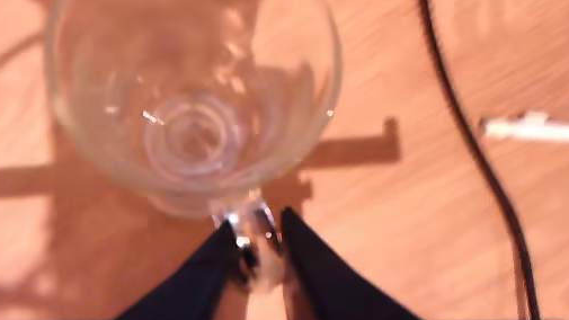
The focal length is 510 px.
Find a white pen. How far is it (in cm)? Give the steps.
Position in the image: (542, 130)
Edge pixels: (538, 141), (540, 112)
Size in the image = sqrt((540 - 538)^2 + (141 - 112)^2) = 29 px
Physical size: about 1.4 cm
Distance from the camera = focal length * physical size / size in the image = 510 * 1.4 / 29 = 24.6 cm
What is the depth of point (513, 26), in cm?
25.3
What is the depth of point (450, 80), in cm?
24.4
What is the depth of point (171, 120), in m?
0.15
